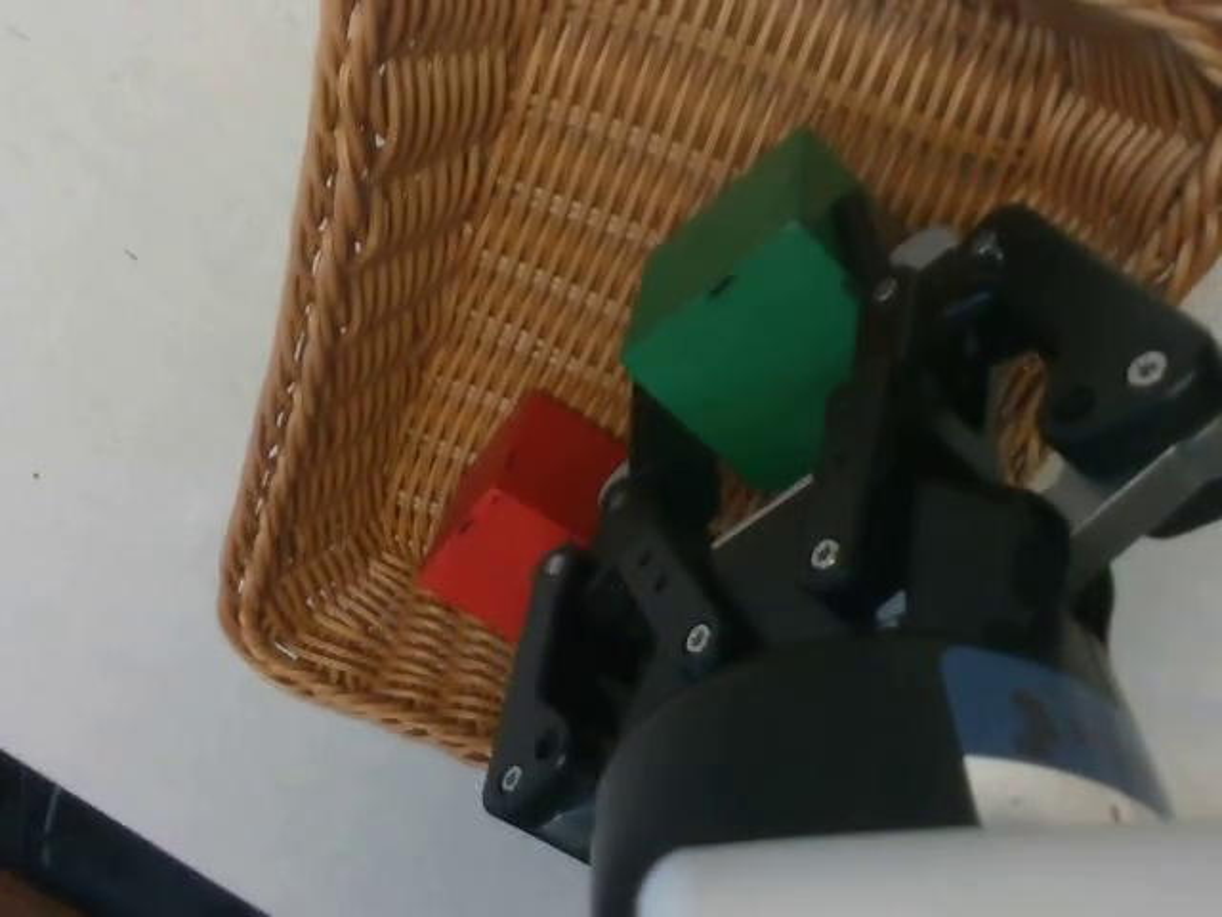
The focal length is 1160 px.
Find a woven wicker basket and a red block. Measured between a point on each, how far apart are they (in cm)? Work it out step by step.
Woven wicker basket: pixel (503, 151), depth ~ 30.7 cm
Red block: pixel (524, 501), depth ~ 31.1 cm
Offset in the image plane ~ 9.2 cm
Depth offset = 31.1 - 30.7 = 0.4 cm
Straight-line distance = sqrt(offset in the image plane**2 + depth offset**2) = sqrt(9.2**2 + 0.4**2) = 9.2 cm
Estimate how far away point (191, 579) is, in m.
0.452
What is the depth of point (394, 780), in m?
0.512
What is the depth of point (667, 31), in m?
0.281
